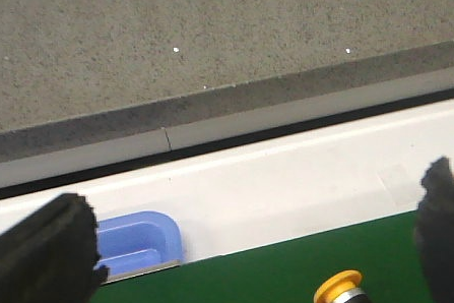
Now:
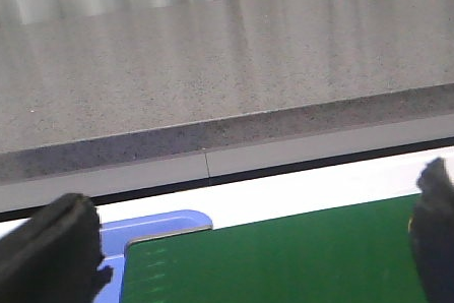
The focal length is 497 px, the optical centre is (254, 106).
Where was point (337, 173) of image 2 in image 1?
[315, 141]
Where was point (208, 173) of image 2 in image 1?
[169, 147]
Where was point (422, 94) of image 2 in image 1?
[414, 54]
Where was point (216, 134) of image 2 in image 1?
[176, 112]
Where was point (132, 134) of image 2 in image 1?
[74, 120]
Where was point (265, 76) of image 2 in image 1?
[230, 23]
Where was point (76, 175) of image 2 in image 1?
[12, 164]
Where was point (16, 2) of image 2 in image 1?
out of view
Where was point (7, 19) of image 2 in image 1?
out of view
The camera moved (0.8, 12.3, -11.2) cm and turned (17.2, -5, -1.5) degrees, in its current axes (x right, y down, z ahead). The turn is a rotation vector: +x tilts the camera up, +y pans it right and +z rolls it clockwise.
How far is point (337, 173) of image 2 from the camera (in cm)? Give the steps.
In image 1: (315, 141)
Lens distortion: small
Without the rotation = (315, 141) rotated by (-17.2, 5, 1.5) degrees = (363, 303)
Shift in y = 303 - 173 = 130 px
Pixels from centre = 303 - 106 = 197 px
Depth = (focal length * move down - pixels from centre * move ahead) / shift = (497 * 12.3 - 197 * (-11.2)) / 130 = (6113.1 - (-2206.4)) / 130 = 8319.5 / 130 = 64.0 cm
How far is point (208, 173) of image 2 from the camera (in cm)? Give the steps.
In image 1: (169, 147)
Lens distortion: small
Without the rotation = (169, 147) rotated by (-17.2, 5, 1.5) degrees = (206, 303)
Shift in y = 303 - 173 = 130 px
Pixels from centre = 303 - 106 = 197 px
Depth = (focal length * move down - pixels from centre * move ahead) / shift = (497 * 12.3 - 197 * (-11.2)) / 130 = (6113.1 - (-2206.4)) / 130 = 8319.5 / 130 = 64.0 cm
